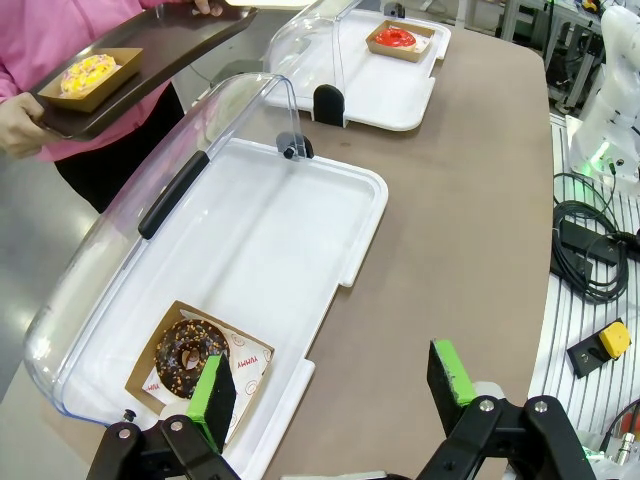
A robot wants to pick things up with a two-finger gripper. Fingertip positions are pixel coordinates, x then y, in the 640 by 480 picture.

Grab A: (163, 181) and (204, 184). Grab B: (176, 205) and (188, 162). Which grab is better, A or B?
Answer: A

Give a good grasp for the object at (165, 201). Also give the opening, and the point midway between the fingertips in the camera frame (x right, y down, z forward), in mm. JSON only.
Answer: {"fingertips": [[154, 192], [201, 187]], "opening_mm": 56, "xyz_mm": [-121, -47, 290]}

